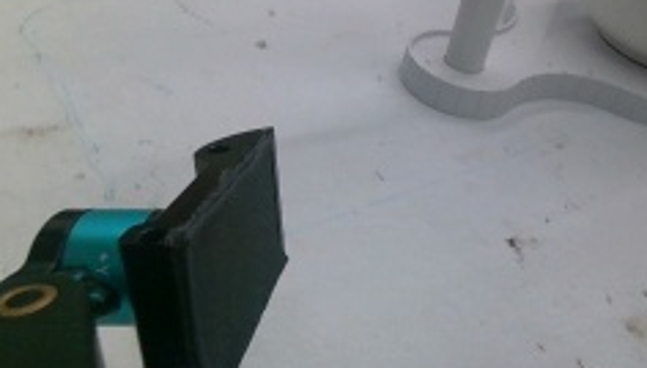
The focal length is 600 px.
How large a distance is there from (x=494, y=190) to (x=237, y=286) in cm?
17.1

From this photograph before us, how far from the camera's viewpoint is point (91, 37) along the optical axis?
0.279m

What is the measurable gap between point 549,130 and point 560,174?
3.4 cm

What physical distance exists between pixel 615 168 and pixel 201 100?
186 millimetres

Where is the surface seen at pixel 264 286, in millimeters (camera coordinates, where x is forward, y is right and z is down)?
(97, -9, 16)

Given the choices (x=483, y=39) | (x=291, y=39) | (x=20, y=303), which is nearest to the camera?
(x=20, y=303)

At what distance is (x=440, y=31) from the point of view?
0.995 feet

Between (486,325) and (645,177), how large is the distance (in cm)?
13.0

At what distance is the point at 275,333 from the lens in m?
0.177

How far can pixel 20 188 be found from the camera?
208 millimetres

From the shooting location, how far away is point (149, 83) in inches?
10.19

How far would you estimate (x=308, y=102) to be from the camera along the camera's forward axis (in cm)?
26.4

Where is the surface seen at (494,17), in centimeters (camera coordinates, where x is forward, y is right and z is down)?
(26.3, 7.9, -7.7)

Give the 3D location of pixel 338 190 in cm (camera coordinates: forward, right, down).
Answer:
(22.5, 0.7, 0.2)

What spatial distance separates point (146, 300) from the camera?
0.248 ft

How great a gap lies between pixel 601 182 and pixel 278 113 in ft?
0.476

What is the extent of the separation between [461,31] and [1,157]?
0.618ft

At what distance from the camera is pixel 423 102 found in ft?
0.908

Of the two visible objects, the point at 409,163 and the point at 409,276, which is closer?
the point at 409,276

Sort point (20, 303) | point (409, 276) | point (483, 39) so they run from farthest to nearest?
1. point (483, 39)
2. point (409, 276)
3. point (20, 303)

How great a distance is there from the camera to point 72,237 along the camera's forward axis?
0.084 metres

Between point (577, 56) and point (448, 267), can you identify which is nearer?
point (448, 267)

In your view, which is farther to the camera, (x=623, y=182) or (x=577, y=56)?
(x=577, y=56)
